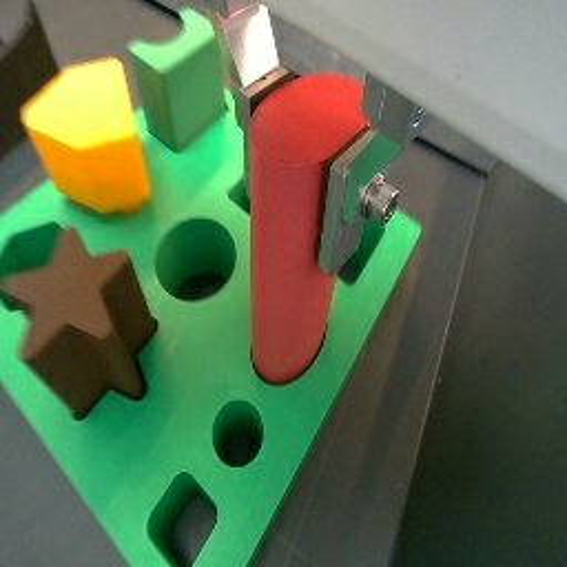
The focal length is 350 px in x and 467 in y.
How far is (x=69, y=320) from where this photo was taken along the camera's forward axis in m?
0.147

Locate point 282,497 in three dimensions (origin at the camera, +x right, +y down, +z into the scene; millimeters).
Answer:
(3, 79, 171)

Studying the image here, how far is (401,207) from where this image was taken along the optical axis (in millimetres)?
328

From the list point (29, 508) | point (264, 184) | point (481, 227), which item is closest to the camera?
point (264, 184)

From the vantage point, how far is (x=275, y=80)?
0.134 meters

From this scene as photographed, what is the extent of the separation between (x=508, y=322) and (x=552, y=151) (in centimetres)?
19.3

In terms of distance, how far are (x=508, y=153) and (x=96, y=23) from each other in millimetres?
511

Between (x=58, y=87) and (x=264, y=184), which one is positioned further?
(x=58, y=87)

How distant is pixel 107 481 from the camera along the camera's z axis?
0.167 metres

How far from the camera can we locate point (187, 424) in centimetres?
18.2

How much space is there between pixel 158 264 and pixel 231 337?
0.227 ft

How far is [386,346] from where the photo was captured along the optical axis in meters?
0.264

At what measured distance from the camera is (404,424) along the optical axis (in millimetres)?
240

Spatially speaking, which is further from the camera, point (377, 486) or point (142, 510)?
point (377, 486)

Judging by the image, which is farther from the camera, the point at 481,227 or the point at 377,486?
the point at 481,227

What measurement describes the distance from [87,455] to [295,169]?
5.80 inches

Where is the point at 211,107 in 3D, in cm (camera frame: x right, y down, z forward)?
(-5.3, -10.8, 27.8)

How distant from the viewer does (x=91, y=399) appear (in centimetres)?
18.0

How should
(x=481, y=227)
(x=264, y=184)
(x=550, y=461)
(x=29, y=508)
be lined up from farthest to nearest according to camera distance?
(x=481, y=227) → (x=29, y=508) → (x=550, y=461) → (x=264, y=184)

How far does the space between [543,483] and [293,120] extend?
0.158 m

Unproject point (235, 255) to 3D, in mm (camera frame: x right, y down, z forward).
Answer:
(-28, -15, 237)

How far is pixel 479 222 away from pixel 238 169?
229 mm

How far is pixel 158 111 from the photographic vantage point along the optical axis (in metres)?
0.253
